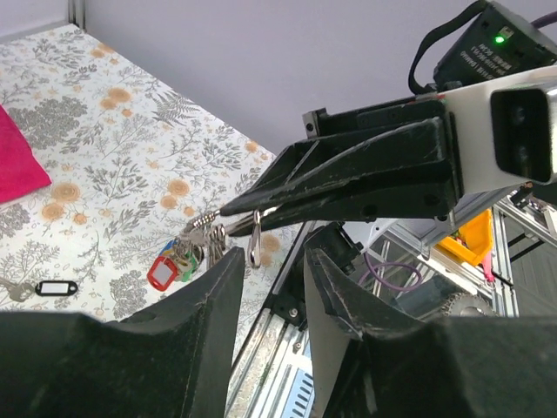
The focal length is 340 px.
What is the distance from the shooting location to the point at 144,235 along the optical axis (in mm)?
552

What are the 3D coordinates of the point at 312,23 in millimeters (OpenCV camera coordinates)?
(63, -371, 657)

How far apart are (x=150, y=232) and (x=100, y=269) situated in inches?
3.80

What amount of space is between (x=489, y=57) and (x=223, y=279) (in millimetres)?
215

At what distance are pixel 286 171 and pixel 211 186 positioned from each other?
473mm

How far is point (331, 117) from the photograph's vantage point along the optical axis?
0.227 m

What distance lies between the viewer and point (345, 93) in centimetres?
71.8

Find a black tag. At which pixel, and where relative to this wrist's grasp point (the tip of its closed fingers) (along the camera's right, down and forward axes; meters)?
[57,287], offset (-0.298, 0.081, 0.303)

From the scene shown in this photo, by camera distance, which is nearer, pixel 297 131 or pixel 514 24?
pixel 514 24

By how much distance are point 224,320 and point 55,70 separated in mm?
793

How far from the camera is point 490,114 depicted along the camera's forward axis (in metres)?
0.167

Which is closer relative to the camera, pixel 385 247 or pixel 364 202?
pixel 364 202

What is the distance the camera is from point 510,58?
0.657ft

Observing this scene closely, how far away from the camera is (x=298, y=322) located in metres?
0.569

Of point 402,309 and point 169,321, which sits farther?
point 402,309

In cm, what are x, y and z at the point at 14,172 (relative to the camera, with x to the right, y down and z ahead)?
(-40.2, -6.2, 50.5)

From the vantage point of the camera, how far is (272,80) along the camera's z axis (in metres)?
0.756

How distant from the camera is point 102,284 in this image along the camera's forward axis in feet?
1.579
